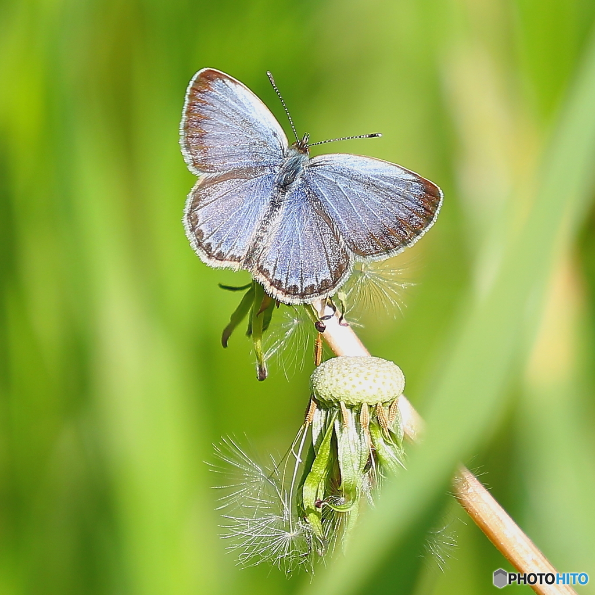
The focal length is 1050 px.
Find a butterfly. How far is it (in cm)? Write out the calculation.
Location: (289, 196)
Edges: (181, 143), (399, 251)
Apparent size = √((399 − 181)² + (251 − 143)²) = 243 px
True size ≈ 2.6 cm
Distance = focal length × true size ÷ apparent size = 1050 × 2.6 ÷ 243 = 11.2 cm
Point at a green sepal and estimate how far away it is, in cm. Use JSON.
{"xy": [317, 484], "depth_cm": 9.0}
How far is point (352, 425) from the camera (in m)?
0.091
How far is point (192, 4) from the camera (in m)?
0.148
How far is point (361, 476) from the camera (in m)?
0.090
